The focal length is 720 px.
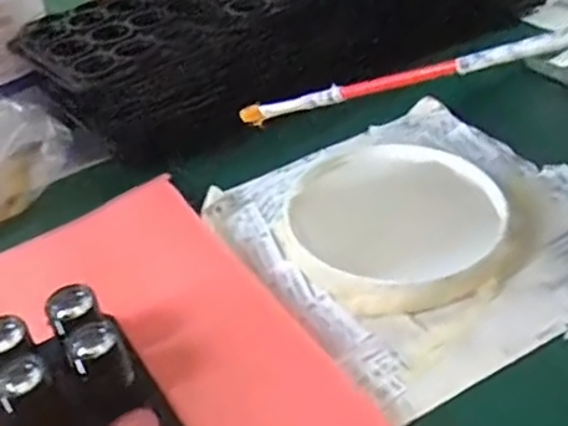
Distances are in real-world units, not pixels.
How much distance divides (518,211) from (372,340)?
0.129 metres

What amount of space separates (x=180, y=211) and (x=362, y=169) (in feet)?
0.360

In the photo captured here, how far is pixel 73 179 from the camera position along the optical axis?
0.482m

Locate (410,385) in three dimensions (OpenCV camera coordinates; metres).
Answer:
(0.057, 0.078, 0.327)

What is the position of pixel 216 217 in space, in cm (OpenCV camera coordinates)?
(-4.0, 0.3, 43.3)

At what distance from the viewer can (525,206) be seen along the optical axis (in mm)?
417

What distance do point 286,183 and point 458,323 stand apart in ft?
0.473

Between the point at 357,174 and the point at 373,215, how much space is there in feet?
0.098

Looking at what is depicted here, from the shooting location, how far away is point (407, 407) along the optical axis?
0.317 metres

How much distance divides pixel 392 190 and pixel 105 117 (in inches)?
8.33

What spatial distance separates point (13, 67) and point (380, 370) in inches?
12.13

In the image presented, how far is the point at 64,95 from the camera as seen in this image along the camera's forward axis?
1.570 ft

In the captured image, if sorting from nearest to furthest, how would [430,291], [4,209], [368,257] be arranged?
[430,291] → [368,257] → [4,209]

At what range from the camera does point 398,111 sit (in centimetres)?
49.9

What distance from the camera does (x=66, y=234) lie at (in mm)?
419

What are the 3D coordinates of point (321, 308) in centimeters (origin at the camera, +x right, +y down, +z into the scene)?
(1.9, 4.9, 36.8)

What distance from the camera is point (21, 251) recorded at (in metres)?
0.416

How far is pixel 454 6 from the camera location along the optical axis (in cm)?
52.4

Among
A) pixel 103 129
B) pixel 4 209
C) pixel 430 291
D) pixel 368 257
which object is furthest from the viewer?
pixel 103 129

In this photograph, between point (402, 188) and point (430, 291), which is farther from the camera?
point (402, 188)

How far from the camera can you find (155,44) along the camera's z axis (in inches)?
20.12

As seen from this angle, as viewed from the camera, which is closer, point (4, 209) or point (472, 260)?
point (472, 260)

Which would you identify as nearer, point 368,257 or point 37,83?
point 368,257
